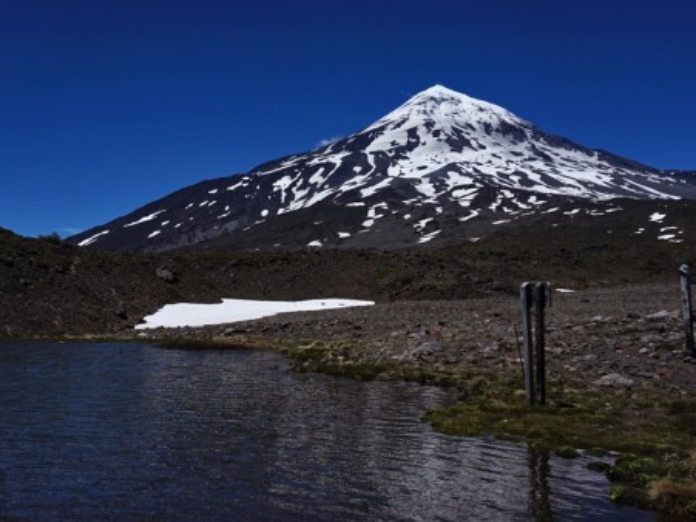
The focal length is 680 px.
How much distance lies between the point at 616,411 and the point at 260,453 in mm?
8658

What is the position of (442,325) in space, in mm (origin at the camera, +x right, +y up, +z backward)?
(4819, -3292, -35048)

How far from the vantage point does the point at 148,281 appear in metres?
55.7

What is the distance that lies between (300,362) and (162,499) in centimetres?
1725

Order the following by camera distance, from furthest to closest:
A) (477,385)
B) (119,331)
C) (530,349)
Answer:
(119,331)
(477,385)
(530,349)

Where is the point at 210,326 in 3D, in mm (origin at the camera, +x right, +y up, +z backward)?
(-8898, -4252, -43568)

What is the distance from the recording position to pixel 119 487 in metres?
10.9

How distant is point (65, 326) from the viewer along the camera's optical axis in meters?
42.9

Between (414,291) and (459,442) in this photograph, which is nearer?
(459,442)

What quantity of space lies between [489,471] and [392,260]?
55866mm

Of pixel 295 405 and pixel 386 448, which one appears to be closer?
pixel 386 448

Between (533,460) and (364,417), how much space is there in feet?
16.6

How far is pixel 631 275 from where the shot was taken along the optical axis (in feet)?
260

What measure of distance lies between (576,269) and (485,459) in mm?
69863

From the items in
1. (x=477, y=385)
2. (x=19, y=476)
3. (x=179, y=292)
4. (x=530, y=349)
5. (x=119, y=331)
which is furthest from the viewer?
(x=179, y=292)

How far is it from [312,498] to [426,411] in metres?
7.14

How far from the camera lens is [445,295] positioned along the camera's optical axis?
57.7 metres

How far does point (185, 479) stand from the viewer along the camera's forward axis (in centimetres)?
1142

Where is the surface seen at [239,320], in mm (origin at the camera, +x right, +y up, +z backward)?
(-7544, -4151, -47035)

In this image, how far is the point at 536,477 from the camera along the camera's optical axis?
1187 centimetres

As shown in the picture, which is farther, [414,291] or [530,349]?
[414,291]

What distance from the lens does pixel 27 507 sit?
32.0 feet

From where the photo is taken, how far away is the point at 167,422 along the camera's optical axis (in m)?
16.0
